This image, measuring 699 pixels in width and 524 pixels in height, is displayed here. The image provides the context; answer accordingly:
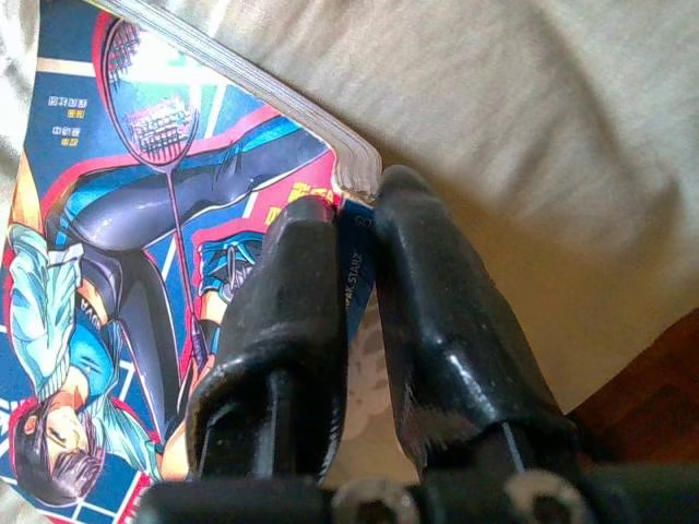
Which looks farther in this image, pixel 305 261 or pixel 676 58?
pixel 676 58

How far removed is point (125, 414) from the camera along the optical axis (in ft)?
0.554

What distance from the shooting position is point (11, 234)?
178 mm

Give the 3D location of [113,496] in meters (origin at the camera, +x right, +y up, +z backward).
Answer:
(-0.093, -0.095, -0.175)

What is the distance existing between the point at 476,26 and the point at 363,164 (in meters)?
0.052

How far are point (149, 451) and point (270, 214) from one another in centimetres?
10.9

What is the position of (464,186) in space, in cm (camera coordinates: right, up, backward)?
(3.6, 2.2, -13.1)

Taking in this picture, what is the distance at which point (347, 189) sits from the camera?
0.112m

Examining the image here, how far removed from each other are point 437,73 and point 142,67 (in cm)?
9.6

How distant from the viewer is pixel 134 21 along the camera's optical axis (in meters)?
0.143

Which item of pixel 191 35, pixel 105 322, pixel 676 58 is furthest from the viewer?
pixel 105 322

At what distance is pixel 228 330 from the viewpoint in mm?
66

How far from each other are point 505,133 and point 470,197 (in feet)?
0.068

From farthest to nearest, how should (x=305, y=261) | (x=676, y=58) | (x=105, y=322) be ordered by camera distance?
(x=105, y=322) → (x=676, y=58) → (x=305, y=261)

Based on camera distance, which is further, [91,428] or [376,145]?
[91,428]

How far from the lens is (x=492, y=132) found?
0.127 m

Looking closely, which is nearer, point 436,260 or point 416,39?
point 436,260

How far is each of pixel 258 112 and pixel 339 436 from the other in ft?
0.328

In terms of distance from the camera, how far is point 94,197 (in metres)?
0.158

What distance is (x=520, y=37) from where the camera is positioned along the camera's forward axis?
122mm

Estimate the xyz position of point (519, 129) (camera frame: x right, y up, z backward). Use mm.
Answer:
(51, 38, -126)

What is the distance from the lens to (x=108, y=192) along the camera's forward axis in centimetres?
15.5
